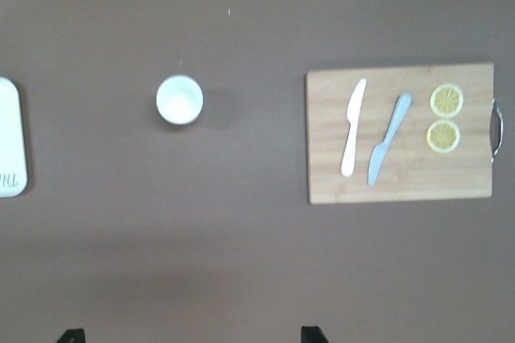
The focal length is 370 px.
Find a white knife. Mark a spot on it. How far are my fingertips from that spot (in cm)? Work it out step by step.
Where the fingertips would meet: pixel (193, 334), depth: about 16.4 cm
White knife: pixel (348, 162), depth: about 65.5 cm
Ahead = object depth - fingertip depth = 65.5 - 16.4 = 49.1 cm
Right of the fingertips: about 24.7 cm
Down from the fingertips: about -12.9 cm
Straight-line distance = sqrt(ahead^2 + right^2 + down^2) = sqrt(49.1^2 + 24.7^2 + (-12.9)^2) = 56.5 cm
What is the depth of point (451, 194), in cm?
65.7
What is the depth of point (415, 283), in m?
0.68
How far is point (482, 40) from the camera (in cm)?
64.4
